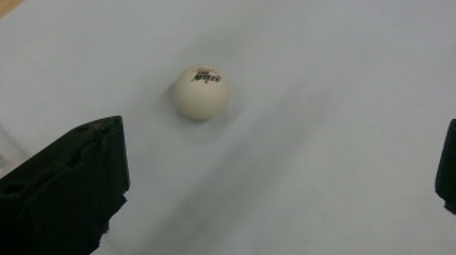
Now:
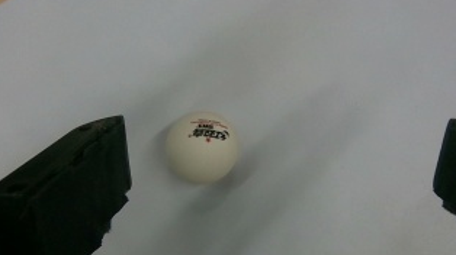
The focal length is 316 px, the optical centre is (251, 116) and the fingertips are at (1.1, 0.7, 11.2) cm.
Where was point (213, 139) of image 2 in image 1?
[209, 81]
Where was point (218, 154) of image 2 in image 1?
[214, 92]
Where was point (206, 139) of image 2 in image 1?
[205, 82]
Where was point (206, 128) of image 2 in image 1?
[204, 74]
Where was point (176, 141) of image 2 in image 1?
[182, 86]
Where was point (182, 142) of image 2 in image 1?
[186, 86]
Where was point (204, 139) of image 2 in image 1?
[202, 82]
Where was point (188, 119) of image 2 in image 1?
[189, 70]
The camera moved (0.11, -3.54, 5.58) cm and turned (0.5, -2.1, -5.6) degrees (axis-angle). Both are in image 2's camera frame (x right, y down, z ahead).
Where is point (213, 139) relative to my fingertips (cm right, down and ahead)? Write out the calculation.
In image 1: (209, 81)
Lens distortion: small
With the camera's turn undone = (209, 81) rotated by (-0.5, 2.1, 5.6) degrees = (224, 81)
Disparity in y = 81 − 139 = -58 px
Pixels from centre = 81 − 116 = -35 px
Depth = (focal length × move down − pixels from centre × move ahead) / disparity = (316 × (-3.54) − (-35) × 5.58) / (-58) = (-1118.64 − (-195.3)) / (-58) = -923.34 / (-58) = 15.9 cm
Right of the camera = (x − centre x) × depth / focal length = (213 − 251) × 15.9 / 316 = -1.9 cm
Down from the camera = (y − centre y) × depth / focal length = (139 − 116) × 15.9 / 316 = 1.2 cm
From the fingertips = (right, down, depth) − fingertips = (-1.9, 1.2, 15.9) − (1.1, 0.7, 11.2) = (-3.0, 0.5, 4.7) cm
Between the fingers? no
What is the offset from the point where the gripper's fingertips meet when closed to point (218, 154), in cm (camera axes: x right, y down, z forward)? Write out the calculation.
In image 1: (214, 92)
Lens distortion: small
With the camera's turn undone = (214, 92) rotated by (-0.5, 2.1, 5.6) degrees = (228, 92)
Disparity in y = 92 − 154 = -62 px
Pixels from centre = 92 − 116 = -24 px
Depth = (focal length × move down − pixels from centre × move ahead) / disparity = (316 × (-3.54) − (-24) × 5.58) / (-62) = (-1118.64 − (-133.92)) / (-62) = -984.72 / (-62) = 15.9 cm
Right of the camera = (x − centre x) × depth / focal length = (218 − 251) × 15.9 / 316 = -1.7 cm
Down from the camera = (y − centre y) × depth / focal length = (154 − 116) × 15.9 / 316 = 1.9 cm
From the fingertips = (right, down, depth) − fingertips = (-1.7, 1.9, 15.9) − (1.1, 0.7, 11.2) = (-2.8, 1.2, 4.7) cm
Between the fingers? no
